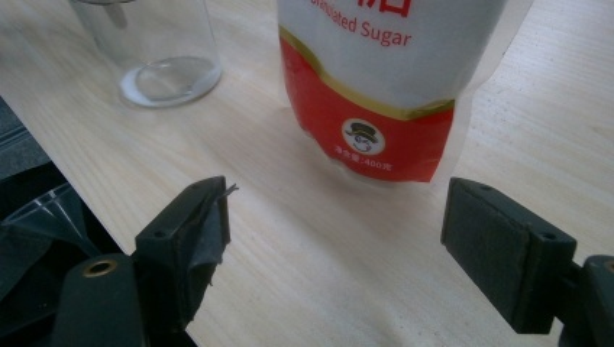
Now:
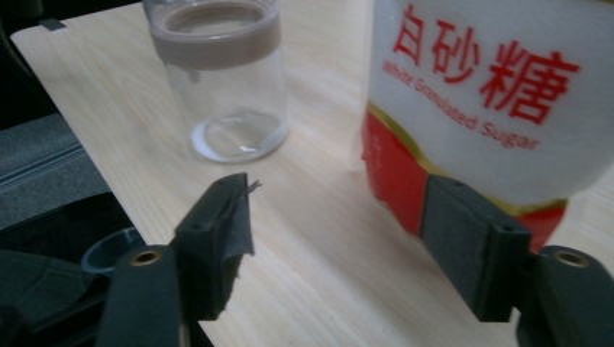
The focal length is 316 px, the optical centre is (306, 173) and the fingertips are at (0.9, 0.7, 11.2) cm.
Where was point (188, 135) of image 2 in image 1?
[119, 82]
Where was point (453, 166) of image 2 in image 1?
[348, 76]
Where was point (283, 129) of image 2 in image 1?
[216, 72]
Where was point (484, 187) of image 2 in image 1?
[374, 93]
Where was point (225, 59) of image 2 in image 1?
out of view
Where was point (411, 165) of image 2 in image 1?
[318, 84]
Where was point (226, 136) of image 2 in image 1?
[158, 82]
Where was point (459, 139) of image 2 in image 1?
[347, 45]
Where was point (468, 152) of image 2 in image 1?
[356, 58]
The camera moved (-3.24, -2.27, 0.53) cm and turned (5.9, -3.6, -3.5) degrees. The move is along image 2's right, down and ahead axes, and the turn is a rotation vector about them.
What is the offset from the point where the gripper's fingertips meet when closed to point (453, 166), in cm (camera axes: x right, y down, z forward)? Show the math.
Same point in image 1: (348, 76)
Lens distortion: small
Without the rotation = (348, 76) rotated by (-5.9, 3.6, 3.5) degrees = (372, 113)
Parallax in x = 372 − 453 = -81 px
Pixels from centre = 372 − 306 = 66 px
Depth = (focal length × move right − pixels from centre × move ahead) ÷ parallax = (316 × (-3.24) − 66 × 0.53) ÷ (-81) = (-1023.84 − 34.98) ÷ (-81) = -1058.82 ÷ (-81) = 13.1 cm
Right of the camera = (x − centre x) × depth ÷ focal length = (453 − 306) × 13.1 ÷ 316 = 6.1 cm
Down from the camera = (y − centre y) × depth ÷ focal length = (166 − 173) × 13.1 ÷ 316 = -0.3 cm
From the fingertips = (right, down, depth) − fingertips = (6.1, -0.3, 13.1) − (0.9, 0.7, 11.2) = (5.2, -1.0, 1.9) cm
Between the fingers? no
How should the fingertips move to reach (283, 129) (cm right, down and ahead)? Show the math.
Same point in image 1: (216, 72)
Lens distortion: small
Without the rotation = (216, 72) rotated by (-5.9, 3.6, 3.5) degrees = (244, 104)
Parallax in x = 244 − 283 = -39 px
Pixels from centre = 244 − 306 = -62 px
Depth = (focal length × move right − pixels from centre × move ahead) ÷ parallax = (316 × (-3.24) − (-62) × 0.53) ÷ (-39) = (-1023.84 − (-32.86)) ÷ (-39) = -990.98 ÷ (-39) = 25.4 cm
Right of the camera = (x − centre x) × depth ÷ focal length = (283 − 306) × 25.4 ÷ 316 = -1.8 cm
Down from the camera = (y − centre y) × depth ÷ focal length = (129 − 173) × 25.4 ÷ 316 = -3.5 cm
From the fingertips = (right, down, depth) − fingertips = (-1.8, -3.5, 25.4) − (0.9, 0.7, 11.2) = (-2.7, -4.2, 14.2) cm
Between the fingers? no
